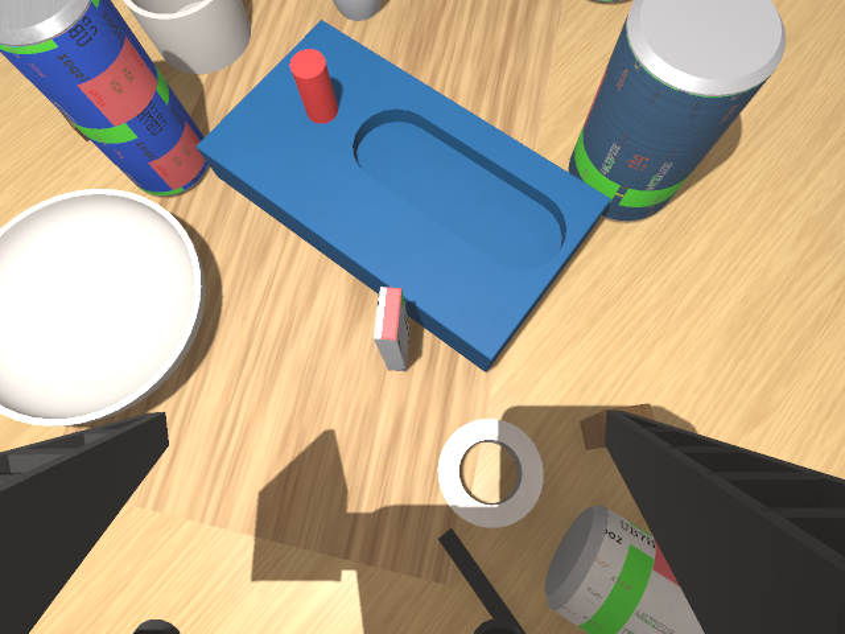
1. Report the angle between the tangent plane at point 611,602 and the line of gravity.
69 deg.
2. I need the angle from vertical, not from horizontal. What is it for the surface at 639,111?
0 deg.
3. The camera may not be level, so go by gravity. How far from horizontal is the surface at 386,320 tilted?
0 deg.
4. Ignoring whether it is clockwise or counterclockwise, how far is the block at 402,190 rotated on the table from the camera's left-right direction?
37 deg.
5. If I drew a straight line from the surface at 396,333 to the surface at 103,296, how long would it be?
19.9 cm.
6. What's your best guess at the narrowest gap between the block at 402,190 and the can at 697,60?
0.5 cm.
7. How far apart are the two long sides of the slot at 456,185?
4.9 cm.
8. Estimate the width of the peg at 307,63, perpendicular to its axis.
1.9 cm.
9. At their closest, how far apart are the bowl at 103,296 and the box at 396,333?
10.1 cm.
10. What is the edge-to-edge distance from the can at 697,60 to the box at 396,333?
13.2 cm.
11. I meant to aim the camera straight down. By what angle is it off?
17 deg.
